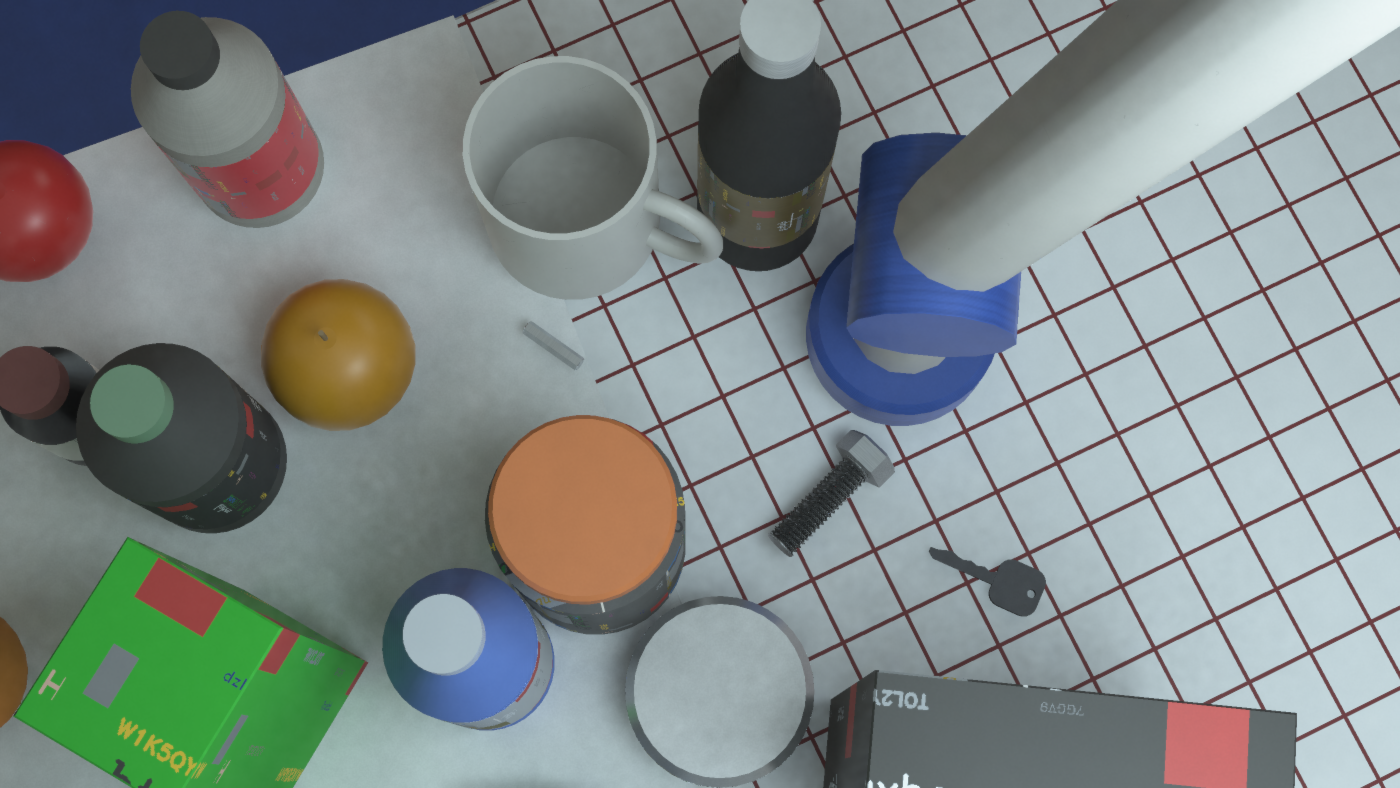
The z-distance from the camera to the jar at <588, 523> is 75.8 cm.
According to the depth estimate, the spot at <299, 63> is 185.7 cm from the camera.
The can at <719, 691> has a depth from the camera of 83.6 cm.
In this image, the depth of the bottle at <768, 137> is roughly 75.6 cm.
